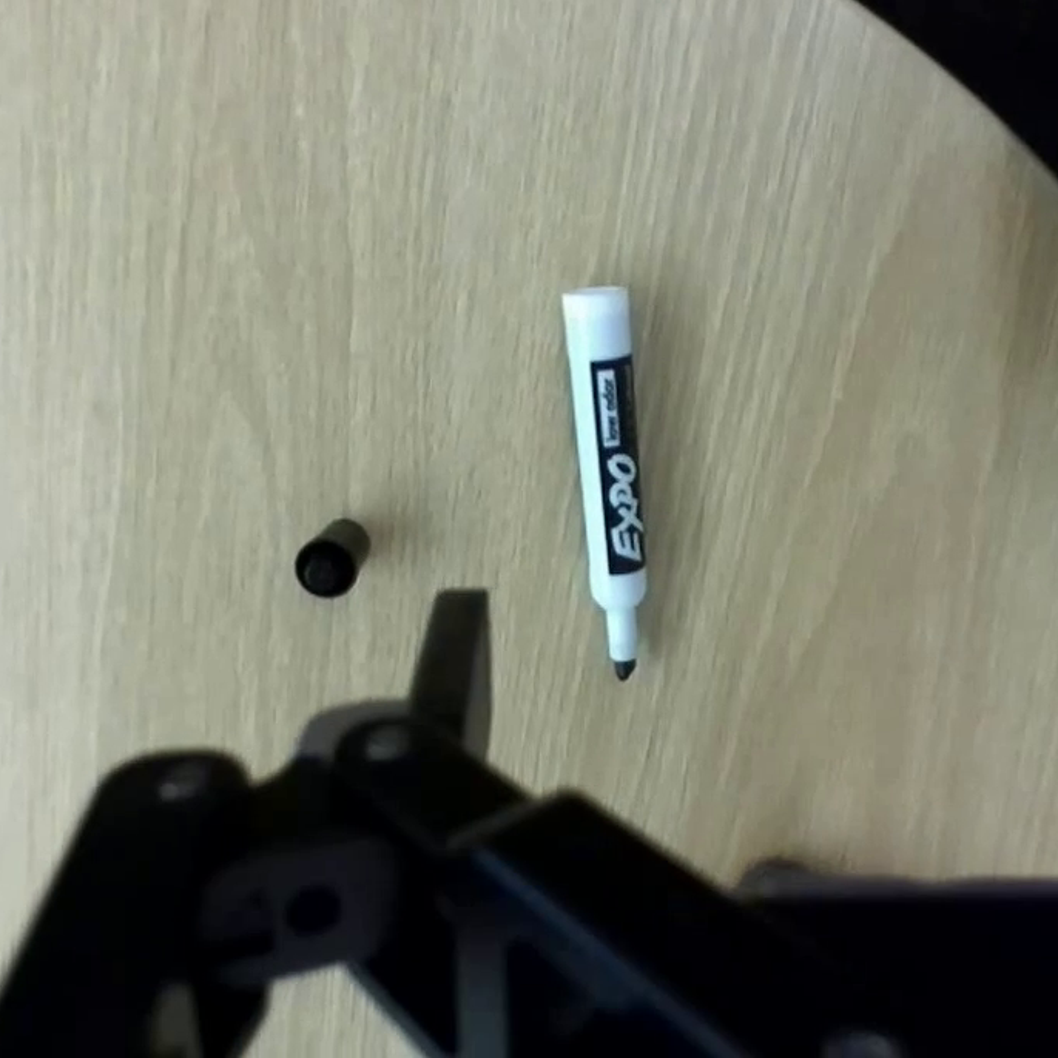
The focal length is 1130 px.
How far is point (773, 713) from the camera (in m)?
0.365
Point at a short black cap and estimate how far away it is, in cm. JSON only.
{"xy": [332, 554], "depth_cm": 32.7}
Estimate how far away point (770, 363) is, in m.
0.328
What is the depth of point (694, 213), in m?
0.316
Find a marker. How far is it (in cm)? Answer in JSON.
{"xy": [600, 304], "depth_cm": 31.1}
